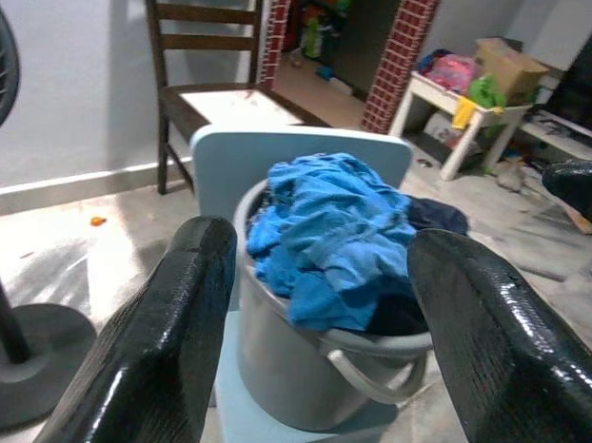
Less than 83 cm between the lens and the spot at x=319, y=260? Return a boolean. True
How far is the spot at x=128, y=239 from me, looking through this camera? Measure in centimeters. Maybe 122.3 cm.
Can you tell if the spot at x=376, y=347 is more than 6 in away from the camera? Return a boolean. True
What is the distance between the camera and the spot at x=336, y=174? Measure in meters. It's roughly 0.454 m from the lens.
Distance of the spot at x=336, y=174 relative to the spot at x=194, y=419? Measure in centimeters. Roughly 40.1 cm.
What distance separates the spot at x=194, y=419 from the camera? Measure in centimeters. 7.0 cm.
